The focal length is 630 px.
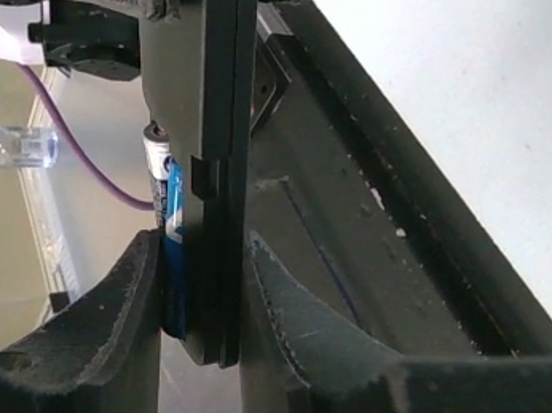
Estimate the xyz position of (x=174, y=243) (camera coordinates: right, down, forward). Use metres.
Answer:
(-0.021, 0.007, 0.128)

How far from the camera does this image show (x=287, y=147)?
432 millimetres

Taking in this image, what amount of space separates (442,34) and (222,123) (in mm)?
251

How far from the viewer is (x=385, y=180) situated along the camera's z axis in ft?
1.239

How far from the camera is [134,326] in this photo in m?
0.088

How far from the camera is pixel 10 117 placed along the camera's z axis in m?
1.044

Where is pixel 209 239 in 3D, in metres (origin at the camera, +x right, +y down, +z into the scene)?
(-0.013, 0.006, 0.123)

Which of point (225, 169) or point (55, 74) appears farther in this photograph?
point (55, 74)

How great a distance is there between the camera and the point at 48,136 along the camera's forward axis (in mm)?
832

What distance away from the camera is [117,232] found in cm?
67.8

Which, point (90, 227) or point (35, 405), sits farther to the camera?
point (90, 227)

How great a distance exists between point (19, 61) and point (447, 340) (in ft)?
1.016

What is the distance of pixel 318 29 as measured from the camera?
42.3cm

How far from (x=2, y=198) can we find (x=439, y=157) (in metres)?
0.923

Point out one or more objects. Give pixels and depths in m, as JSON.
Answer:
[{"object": "remote", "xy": [227, 19], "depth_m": 0.103}, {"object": "blue battery", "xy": [176, 219], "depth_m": 0.126}]

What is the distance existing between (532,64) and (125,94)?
0.447 m

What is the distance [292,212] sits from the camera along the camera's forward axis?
43.0cm

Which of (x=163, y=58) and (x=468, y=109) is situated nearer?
(x=163, y=58)
